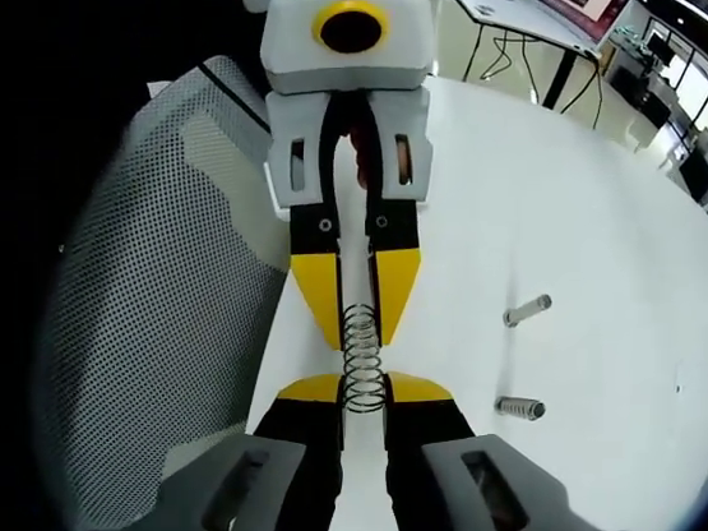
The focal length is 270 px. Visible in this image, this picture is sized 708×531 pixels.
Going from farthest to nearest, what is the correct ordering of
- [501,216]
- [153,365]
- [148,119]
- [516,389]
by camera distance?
1. [501,216]
2. [516,389]
3. [153,365]
4. [148,119]

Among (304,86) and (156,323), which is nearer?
(304,86)

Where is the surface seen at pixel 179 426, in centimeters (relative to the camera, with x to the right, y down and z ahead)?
(-14.8, 13.8, 16.3)

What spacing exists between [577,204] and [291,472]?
1.289ft

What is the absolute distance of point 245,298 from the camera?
236mm

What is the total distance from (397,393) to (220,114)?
0.757 feet

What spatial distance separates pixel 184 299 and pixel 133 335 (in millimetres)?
52

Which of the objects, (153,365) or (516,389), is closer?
(153,365)

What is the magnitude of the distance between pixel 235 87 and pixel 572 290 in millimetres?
381

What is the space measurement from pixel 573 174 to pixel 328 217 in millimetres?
382

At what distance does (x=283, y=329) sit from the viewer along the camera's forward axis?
221 mm

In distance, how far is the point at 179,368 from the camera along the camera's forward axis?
17.2cm

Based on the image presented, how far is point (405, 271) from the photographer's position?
121mm

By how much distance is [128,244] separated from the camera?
0.449 ft

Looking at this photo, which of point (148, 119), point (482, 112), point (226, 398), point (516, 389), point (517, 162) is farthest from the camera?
point (482, 112)

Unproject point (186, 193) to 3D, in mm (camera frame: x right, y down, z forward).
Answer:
(-128, -54, 173)

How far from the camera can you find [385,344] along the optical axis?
12.5 cm

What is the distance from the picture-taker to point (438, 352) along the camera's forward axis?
0.206 meters

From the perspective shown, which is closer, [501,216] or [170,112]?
[170,112]

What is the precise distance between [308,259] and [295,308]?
0.116 m

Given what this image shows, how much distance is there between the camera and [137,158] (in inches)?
5.14

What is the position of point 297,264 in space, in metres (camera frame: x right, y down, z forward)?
(-0.026, 0.000, 0.124)

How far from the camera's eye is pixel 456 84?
0.364m
